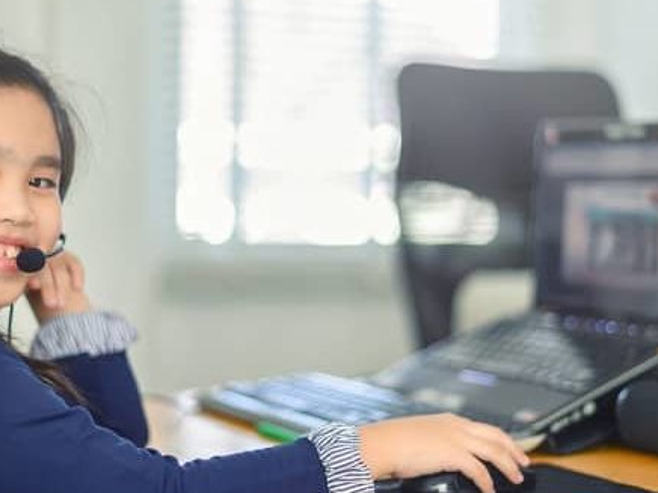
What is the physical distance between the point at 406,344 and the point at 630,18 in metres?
0.93

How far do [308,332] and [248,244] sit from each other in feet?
0.79

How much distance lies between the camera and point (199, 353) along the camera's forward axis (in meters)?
2.72

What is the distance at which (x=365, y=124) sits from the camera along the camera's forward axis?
2.89 meters

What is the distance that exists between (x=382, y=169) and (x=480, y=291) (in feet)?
1.26

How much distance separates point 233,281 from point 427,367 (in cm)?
130

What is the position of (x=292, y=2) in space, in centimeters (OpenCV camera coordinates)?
(-8, -54, 282)

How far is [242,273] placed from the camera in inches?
108

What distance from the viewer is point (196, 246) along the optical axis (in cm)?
272

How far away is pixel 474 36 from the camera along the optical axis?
3.07 metres

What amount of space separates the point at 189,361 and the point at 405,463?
69.4 inches

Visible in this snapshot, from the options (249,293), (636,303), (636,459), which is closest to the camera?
(636,459)

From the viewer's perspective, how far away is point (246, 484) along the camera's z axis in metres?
0.93

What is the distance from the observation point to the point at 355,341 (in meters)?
2.87

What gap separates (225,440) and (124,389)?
0.11m

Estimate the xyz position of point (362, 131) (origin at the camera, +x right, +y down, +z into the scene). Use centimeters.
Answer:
(8, -26, 288)

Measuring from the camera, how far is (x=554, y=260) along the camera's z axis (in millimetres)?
1554

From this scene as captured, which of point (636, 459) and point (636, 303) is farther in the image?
point (636, 303)

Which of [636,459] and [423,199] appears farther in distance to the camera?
[423,199]

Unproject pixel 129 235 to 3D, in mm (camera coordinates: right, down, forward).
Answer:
(-407, -22, 2597)

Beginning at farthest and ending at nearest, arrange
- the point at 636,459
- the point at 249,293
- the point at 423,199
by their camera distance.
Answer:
the point at 249,293
the point at 423,199
the point at 636,459

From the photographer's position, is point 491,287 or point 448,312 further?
point 491,287

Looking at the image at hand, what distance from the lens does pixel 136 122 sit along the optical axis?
2.59 metres
